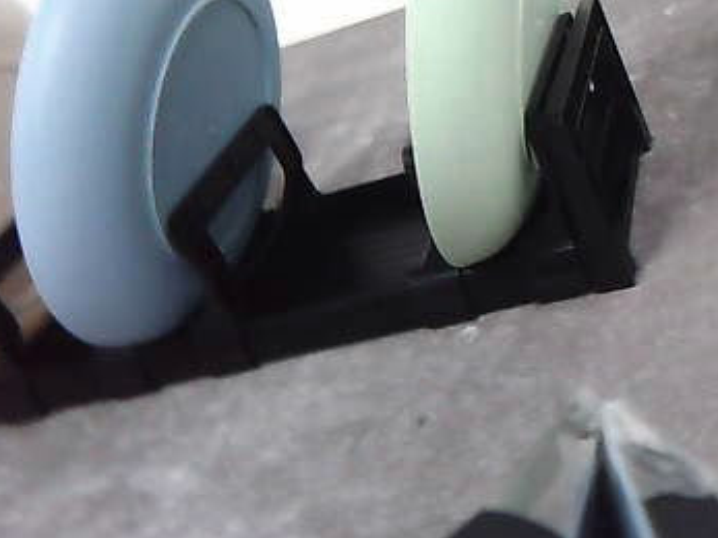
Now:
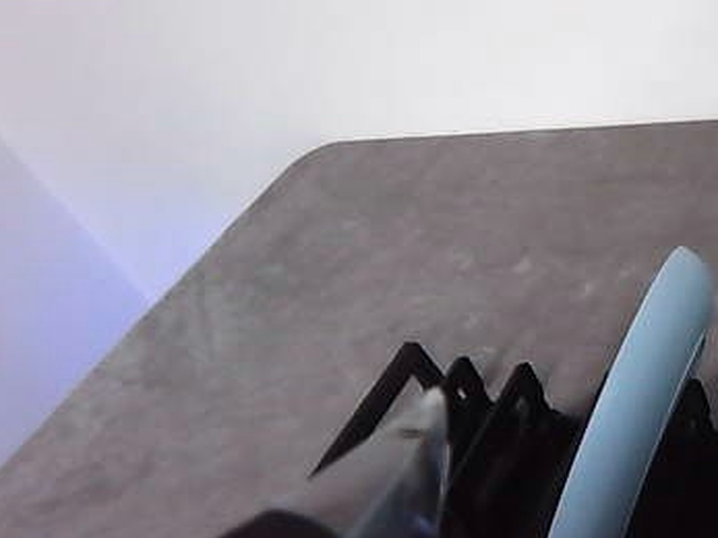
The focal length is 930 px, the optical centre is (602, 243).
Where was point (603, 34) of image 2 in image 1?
out of view
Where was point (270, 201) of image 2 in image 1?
out of view
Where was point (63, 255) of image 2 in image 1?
out of view
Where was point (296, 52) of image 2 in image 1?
out of view
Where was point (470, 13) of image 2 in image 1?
out of view
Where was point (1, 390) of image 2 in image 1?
out of view
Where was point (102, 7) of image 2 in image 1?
out of view
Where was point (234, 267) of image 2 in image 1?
out of view
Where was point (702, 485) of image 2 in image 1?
[306, 241]
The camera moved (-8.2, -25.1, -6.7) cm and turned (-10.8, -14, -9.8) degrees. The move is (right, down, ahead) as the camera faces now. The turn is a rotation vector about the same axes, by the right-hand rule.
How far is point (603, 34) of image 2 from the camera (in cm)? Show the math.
Same point in image 1: out of view, so can't triangulate
Estimated depth ≈ 86.0 cm
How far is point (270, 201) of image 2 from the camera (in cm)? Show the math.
Same point in image 1: out of view, so can't triangulate
Estimated depth ≈ 106.0 cm
